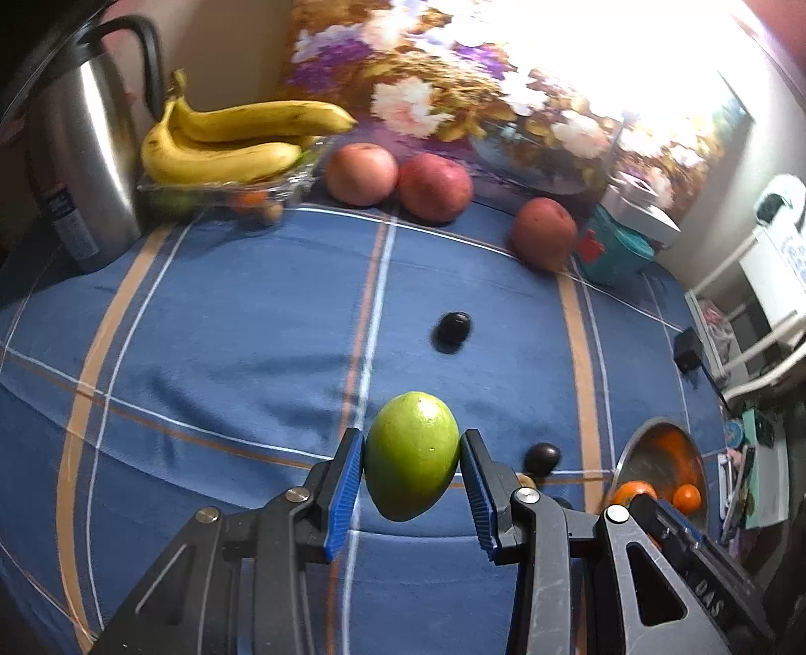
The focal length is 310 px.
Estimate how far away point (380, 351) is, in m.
0.22
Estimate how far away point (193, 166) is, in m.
0.18
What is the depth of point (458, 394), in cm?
22.4
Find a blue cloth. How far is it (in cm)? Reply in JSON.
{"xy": [250, 339], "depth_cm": 20.1}
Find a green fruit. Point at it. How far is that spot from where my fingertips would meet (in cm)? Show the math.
Where the fingertips would meet: at (407, 435), depth ≈ 13.1 cm
Green fruit: at (412, 440), depth ≈ 10.7 cm
Ahead = object depth - fingertip depth = 10.7 - 13.1 = -2.4 cm
Right of the fingertips ≈ 0.2 cm
Down from the fingertips ≈ -0.4 cm
Total distance = √(ahead² + right² + down²) = √((-2.4)² + 0.2² + (-0.4)²) = 2.4 cm
